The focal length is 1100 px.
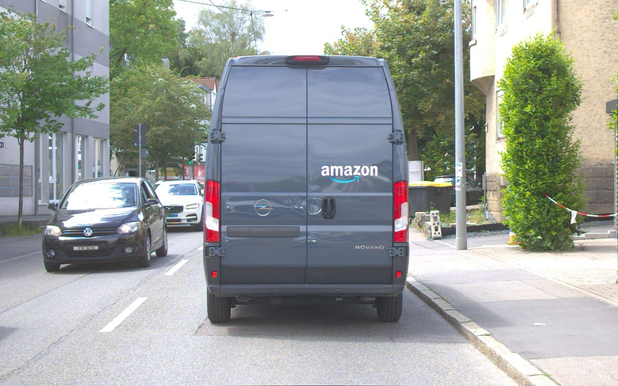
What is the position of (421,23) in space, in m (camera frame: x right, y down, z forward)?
(3.98, -5.73, 38.35)

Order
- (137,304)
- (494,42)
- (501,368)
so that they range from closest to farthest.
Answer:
(501,368)
(137,304)
(494,42)

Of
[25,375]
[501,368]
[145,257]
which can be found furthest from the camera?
[145,257]

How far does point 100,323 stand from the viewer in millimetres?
11769

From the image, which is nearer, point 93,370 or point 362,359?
point 93,370

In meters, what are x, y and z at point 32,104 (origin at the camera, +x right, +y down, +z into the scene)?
(-7.43, -2.27, 29.84)

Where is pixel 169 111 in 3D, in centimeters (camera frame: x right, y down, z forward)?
(-790, -441, 6333)

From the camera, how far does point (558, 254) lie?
18689 millimetres

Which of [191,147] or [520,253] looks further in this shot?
[191,147]

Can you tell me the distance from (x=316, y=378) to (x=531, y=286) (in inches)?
242

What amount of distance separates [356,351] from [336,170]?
5.66ft

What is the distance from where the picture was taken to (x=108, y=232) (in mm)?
18146

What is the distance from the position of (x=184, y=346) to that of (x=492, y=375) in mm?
2950

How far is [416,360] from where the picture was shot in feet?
31.4

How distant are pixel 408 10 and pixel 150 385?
1346 inches

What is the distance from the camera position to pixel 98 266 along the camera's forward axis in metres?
19.6

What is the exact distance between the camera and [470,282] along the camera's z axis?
14946mm

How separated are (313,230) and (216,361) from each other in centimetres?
178

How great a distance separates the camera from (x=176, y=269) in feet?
60.4

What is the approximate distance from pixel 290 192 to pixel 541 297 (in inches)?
154

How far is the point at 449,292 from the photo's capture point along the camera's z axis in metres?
13.8

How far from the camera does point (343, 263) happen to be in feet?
34.1

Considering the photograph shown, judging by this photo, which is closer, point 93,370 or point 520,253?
point 93,370
